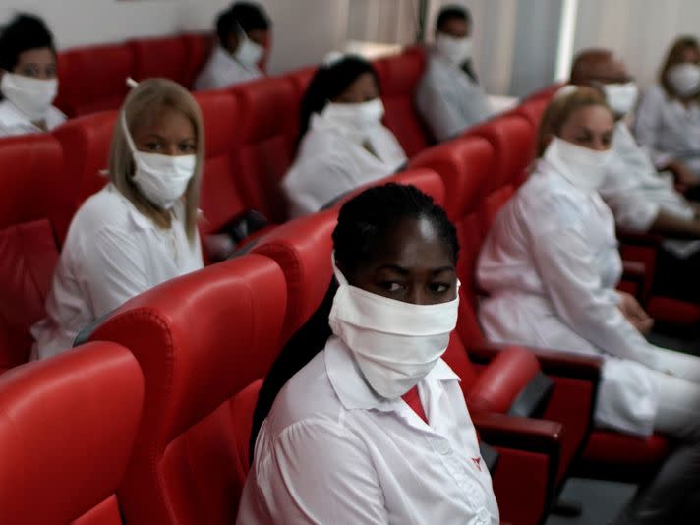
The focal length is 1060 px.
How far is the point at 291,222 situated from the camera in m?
2.31

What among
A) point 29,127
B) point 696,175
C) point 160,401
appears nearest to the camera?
point 160,401

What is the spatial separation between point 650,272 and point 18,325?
2787 millimetres

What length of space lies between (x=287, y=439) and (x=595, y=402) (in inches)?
62.8

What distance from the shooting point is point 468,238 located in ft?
11.8

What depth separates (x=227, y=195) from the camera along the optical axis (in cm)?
464

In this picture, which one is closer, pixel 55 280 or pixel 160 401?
pixel 160 401

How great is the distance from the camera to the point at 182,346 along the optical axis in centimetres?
157

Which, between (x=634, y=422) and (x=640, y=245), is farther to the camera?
(x=640, y=245)

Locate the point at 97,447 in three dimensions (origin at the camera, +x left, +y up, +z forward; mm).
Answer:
(333, -244, 1406)

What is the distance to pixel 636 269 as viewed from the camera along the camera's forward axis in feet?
13.1

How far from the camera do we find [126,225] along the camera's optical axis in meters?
2.68

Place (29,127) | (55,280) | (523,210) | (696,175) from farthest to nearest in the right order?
1. (696,175)
2. (29,127)
3. (523,210)
4. (55,280)

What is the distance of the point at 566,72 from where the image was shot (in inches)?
329

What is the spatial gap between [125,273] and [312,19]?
5.92 metres

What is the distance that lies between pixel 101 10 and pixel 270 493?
5.00 m

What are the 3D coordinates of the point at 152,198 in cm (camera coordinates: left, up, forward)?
(52, 17, 280)

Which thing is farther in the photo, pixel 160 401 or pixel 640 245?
pixel 640 245

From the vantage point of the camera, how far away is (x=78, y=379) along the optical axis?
1349 millimetres

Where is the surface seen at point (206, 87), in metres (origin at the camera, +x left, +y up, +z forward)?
(0.86, 1.05, 6.40)

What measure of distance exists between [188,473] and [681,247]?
3.65 metres

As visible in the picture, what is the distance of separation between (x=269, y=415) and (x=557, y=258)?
171 centimetres

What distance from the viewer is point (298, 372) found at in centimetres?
170
